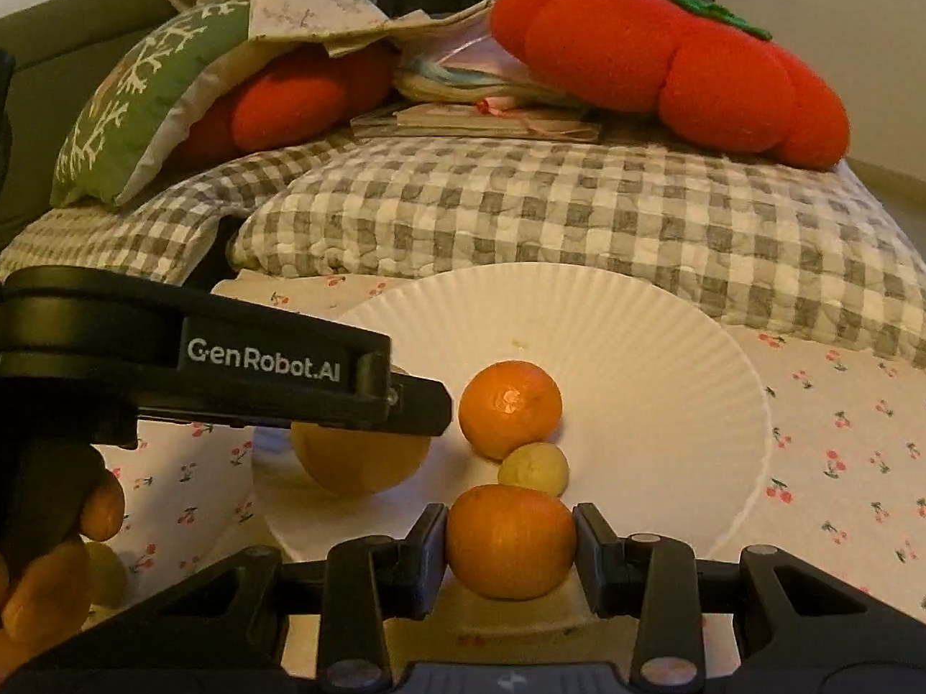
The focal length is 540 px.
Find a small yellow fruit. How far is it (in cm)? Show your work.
Position in the image: (535, 467)
Endpoints: (506, 459), (568, 474)
Span in the image = sqrt((568 - 506)^2 + (474 - 459)^2) = 64 px
Actual span: about 2.5 cm
Depth = focal length * actual span / span in the image = 540 * 2.5 / 64 = 21.1 cm
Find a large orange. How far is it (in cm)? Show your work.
Position in the image: (512, 405)
Endpoints: (461, 429), (556, 384)
Span in the image = sqrt((556 - 461)^2 + (429 - 384)^2) = 105 px
Actual span: about 4.3 cm
Depth = focal length * actual span / span in the image = 540 * 4.3 / 105 = 22.1 cm
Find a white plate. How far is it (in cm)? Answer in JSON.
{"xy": [663, 441], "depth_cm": 21.5}
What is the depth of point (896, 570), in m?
0.180
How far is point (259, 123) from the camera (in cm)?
48.4
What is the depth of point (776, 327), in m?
0.303
